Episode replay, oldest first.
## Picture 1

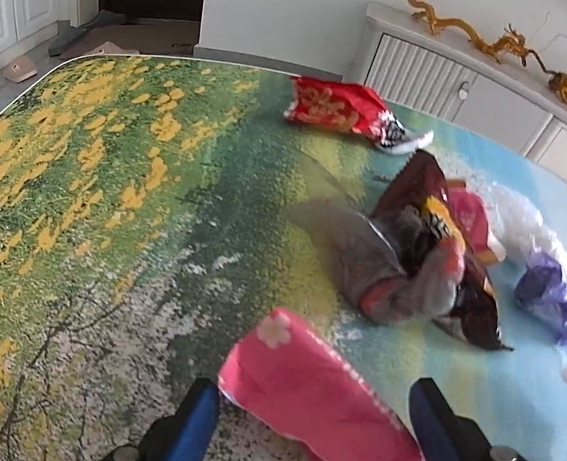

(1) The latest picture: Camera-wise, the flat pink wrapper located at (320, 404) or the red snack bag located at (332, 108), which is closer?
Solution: flat pink wrapper
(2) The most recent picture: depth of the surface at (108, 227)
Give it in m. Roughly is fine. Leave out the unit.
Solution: 0.17
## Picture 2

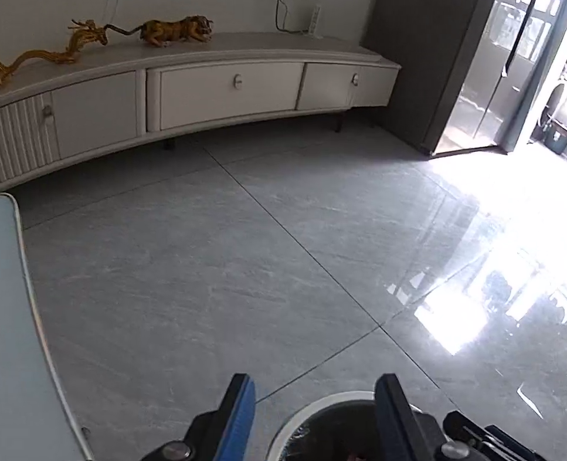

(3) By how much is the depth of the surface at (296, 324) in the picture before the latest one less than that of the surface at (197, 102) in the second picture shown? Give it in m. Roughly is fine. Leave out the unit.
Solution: 1.04
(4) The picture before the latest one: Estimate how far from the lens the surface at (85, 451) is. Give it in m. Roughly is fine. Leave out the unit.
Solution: 0.10
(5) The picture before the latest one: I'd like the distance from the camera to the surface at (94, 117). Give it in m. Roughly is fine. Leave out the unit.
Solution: 0.24
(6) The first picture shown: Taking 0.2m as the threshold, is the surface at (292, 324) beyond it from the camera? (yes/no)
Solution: No
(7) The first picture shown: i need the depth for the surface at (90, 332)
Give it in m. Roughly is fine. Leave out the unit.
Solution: 0.14
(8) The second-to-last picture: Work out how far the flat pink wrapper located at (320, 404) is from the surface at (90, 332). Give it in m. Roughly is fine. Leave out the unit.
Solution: 0.10
